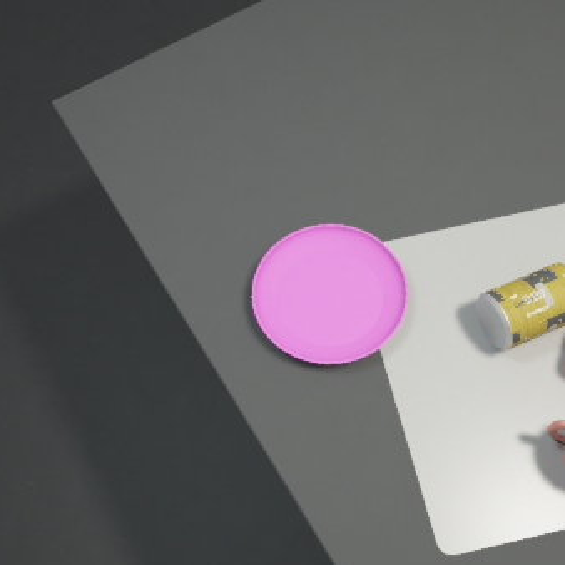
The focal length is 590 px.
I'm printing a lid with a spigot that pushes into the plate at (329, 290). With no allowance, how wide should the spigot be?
7.6 in
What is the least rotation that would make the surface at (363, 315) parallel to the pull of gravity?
90 degrees
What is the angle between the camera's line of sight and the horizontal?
62 degrees
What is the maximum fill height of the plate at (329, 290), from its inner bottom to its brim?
0.8 in
